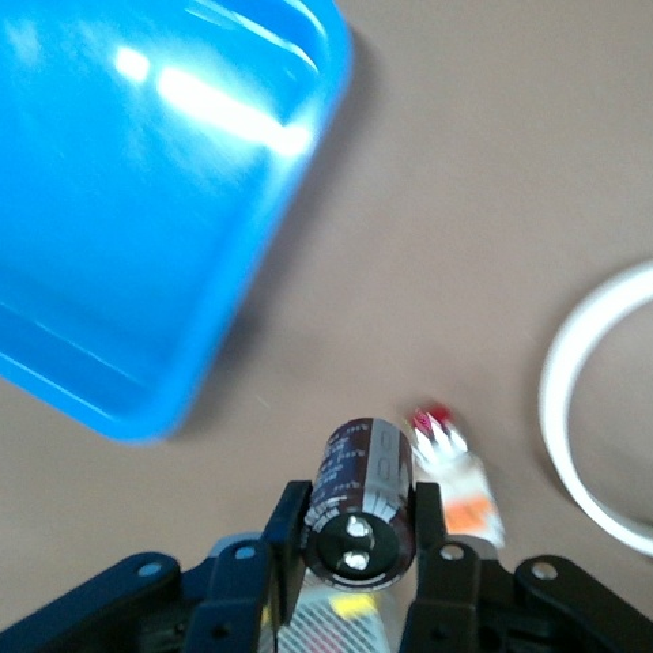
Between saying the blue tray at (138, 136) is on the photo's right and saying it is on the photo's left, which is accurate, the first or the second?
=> The second.
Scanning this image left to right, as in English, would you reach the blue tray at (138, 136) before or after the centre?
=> Before.
